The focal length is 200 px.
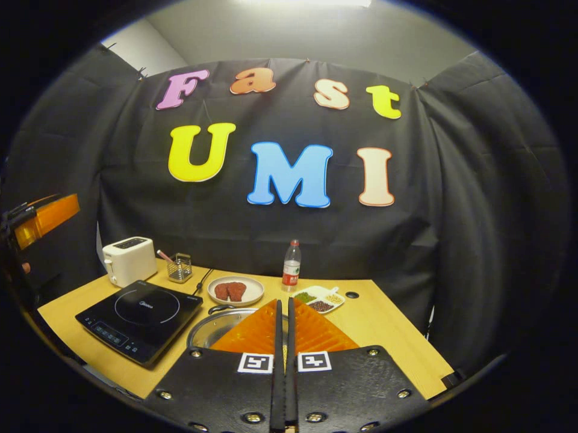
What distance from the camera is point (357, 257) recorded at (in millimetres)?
795

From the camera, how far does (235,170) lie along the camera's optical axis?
0.791 m

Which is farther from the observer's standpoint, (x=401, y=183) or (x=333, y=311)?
(x=401, y=183)

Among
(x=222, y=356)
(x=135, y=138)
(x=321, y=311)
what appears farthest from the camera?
(x=135, y=138)

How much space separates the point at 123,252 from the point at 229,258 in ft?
1.540

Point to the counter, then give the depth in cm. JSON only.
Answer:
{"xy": [388, 337], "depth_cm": 38.5}

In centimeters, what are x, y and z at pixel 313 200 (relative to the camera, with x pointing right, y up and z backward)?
(10.4, 7.5, -79.6)

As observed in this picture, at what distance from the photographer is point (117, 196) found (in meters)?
0.691

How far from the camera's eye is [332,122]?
775 mm

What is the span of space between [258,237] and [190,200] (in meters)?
0.368

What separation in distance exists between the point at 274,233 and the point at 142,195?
0.684 meters

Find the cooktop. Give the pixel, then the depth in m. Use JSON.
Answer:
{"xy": [141, 313], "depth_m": 0.321}

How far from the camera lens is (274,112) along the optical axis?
2.537ft

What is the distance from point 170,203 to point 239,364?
909 mm

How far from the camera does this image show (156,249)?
0.796 m

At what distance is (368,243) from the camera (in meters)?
0.787

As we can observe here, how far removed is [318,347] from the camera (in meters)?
0.076

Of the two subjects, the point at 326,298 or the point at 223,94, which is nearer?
the point at 326,298

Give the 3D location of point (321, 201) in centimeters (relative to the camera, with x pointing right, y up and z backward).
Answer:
(13.7, 7.3, -79.4)
